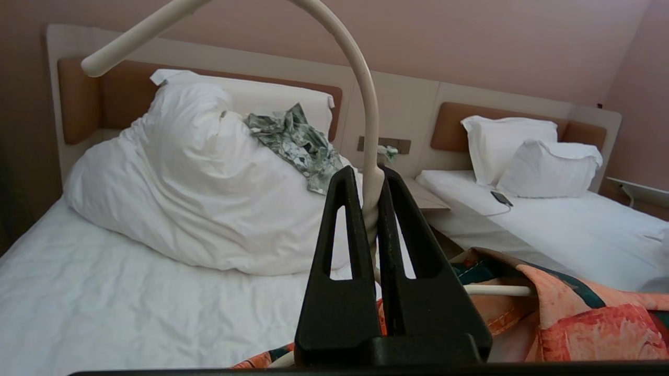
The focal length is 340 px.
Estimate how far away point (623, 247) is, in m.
1.468
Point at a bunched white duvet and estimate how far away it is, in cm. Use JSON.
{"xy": [193, 183], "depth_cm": 90.9}
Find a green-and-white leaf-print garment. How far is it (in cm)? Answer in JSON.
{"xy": [295, 140], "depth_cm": 101.2}
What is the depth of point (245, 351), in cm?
69.3
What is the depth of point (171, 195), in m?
0.925
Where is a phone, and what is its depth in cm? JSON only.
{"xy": [502, 198], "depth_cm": 180.3}
